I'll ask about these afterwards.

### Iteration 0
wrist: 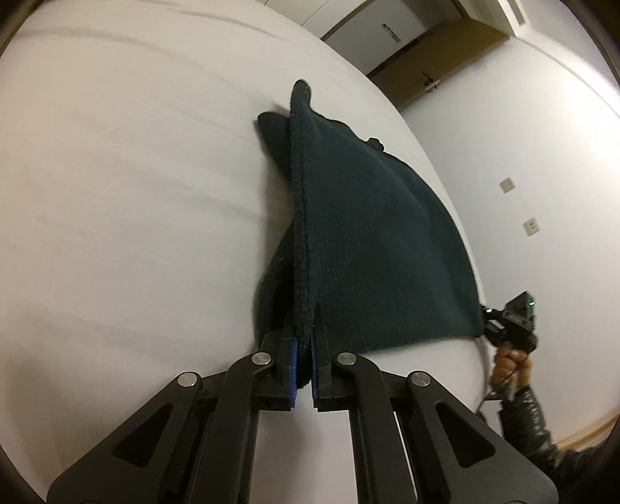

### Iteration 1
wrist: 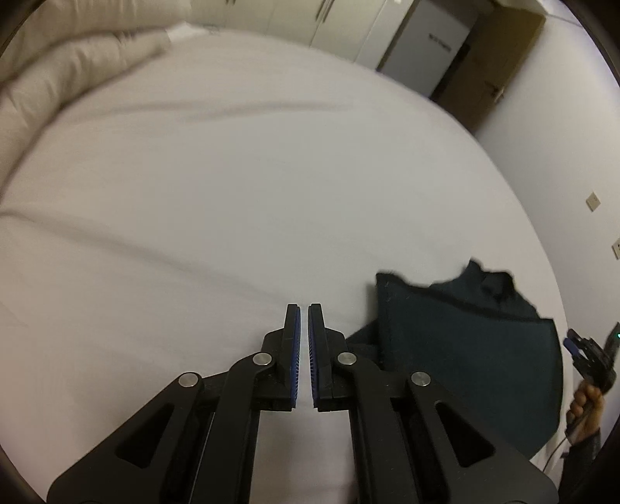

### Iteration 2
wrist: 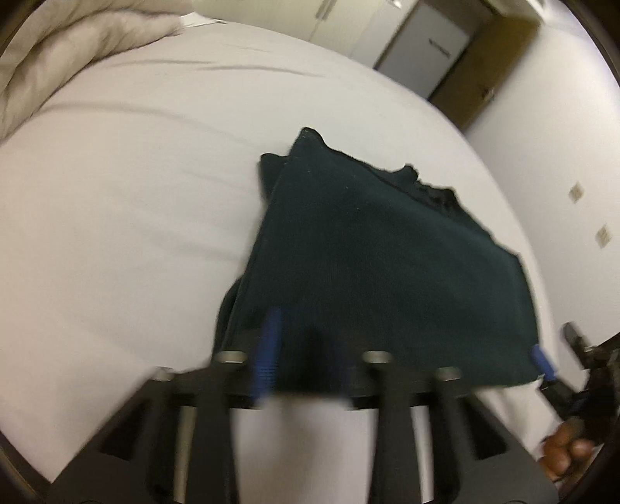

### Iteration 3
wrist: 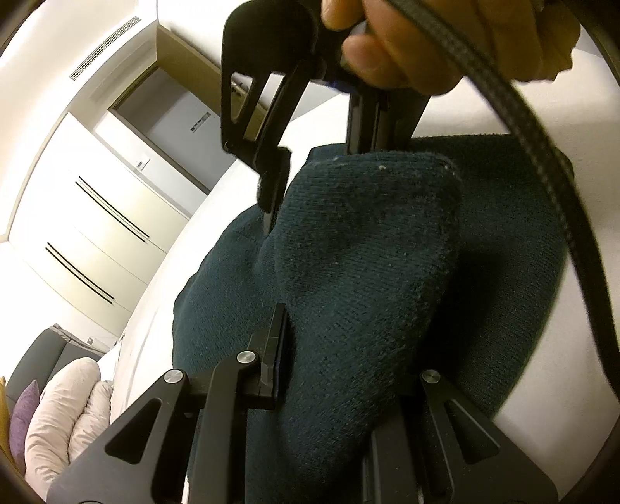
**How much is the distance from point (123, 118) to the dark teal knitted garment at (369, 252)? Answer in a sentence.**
That's roughly 384.0 cm.

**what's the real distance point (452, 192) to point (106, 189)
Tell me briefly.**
Just about 246.8 cm.

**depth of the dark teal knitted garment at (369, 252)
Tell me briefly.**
7.8 cm from the camera.

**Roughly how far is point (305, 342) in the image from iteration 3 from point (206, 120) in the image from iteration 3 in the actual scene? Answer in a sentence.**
That's roughly 378.2 cm.

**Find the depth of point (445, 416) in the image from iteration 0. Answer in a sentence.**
Point (445, 416) in the image from iteration 0 sits about 4.9 cm away.

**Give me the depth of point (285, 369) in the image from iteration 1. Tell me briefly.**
Close to 7.7 cm.

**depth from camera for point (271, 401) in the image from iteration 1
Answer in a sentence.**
It's about 6.7 cm away.

